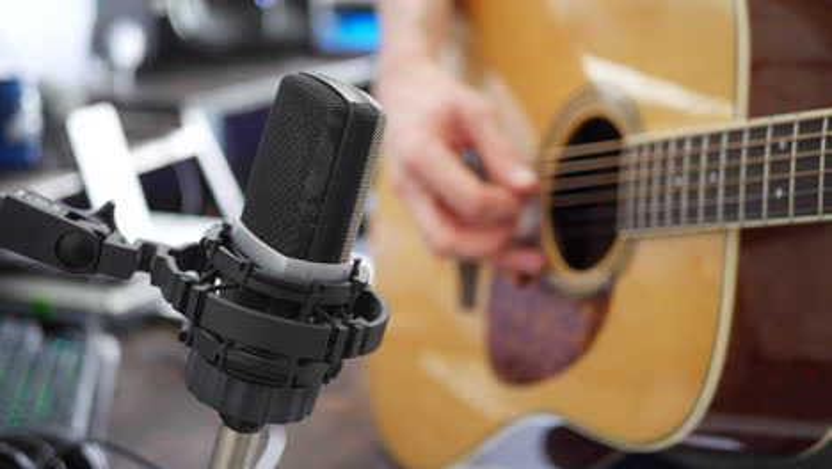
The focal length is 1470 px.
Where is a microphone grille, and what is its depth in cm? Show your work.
Location: (313, 169)
Edges: (296, 258), (333, 80)
Apparent span = √((333 - 296)² + (258 - 80)²) = 182 px
True span ≈ 8.2 cm
Distance = focal length · true span / apparent span = 1470 · 8.2 / 182 = 66.2 cm
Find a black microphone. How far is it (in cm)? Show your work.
Location: (297, 254)
Edges: (255, 429), (333, 80)
Apparent span = √((333 - 255)² + (429 - 80)²) = 358 px
True span ≈ 16.2 cm
Distance = focal length · true span / apparent span = 1470 · 16.2 / 358 = 66.5 cm
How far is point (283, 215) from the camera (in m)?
0.67
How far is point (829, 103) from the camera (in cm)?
81.4
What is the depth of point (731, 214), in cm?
86.2
